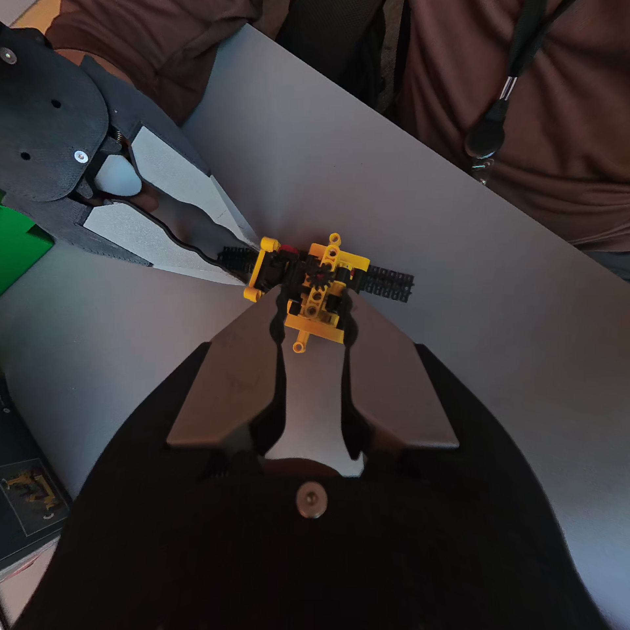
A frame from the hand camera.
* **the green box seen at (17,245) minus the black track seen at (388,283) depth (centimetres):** 4.8
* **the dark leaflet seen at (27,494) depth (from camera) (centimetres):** 18.3
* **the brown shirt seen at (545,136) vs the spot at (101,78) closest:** spot at (101,78)
